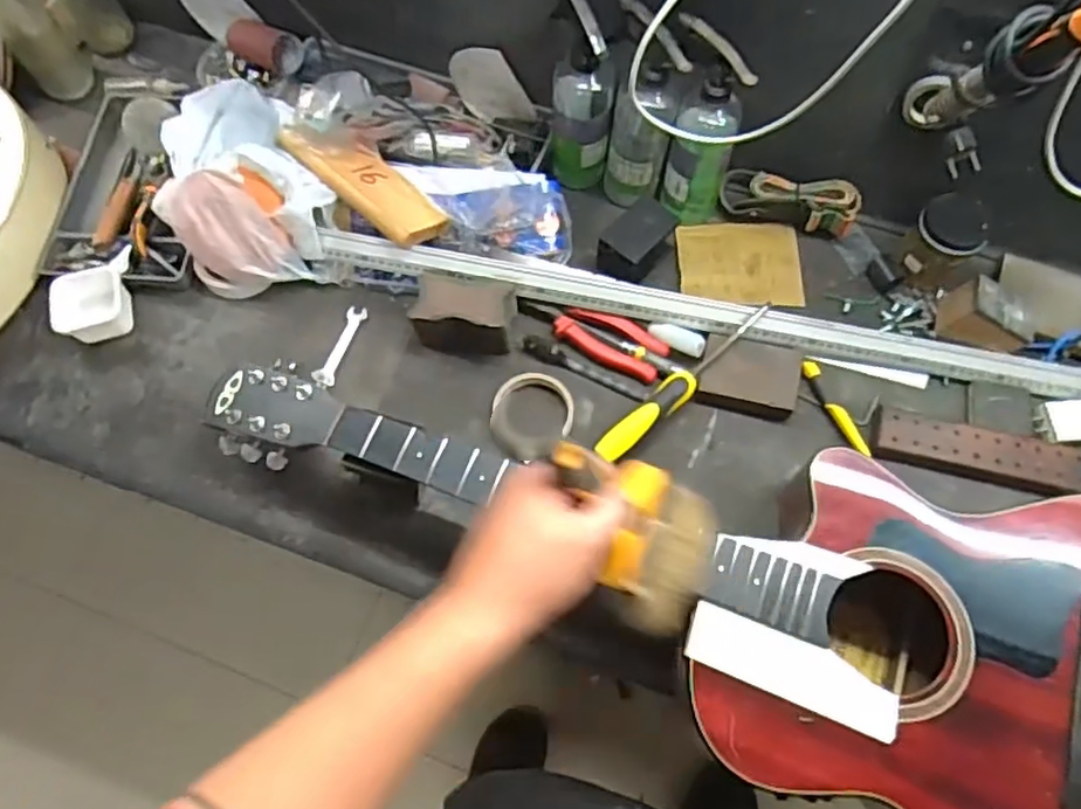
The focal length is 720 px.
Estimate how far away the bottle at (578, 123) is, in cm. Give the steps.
Edges: (580, 39), (573, 189)
Real size across the view ≈ 17.0 cm
Apparent size = √((580 - 573)² + (189 - 39)²) = 150 px
Distance from the camera = focal length · real size / apparent size = 720 · 17.0 / 150 = 81.6 cm
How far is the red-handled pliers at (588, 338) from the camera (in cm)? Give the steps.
Edges: (524, 301), (657, 381)
Real size across the view ≈ 17.2 cm
Apparent size = √((657 - 524)² + (381 - 301)²) = 155 px
Distance from the camera = focal length · real size / apparent size = 720 · 17.2 / 155 = 79.9 cm
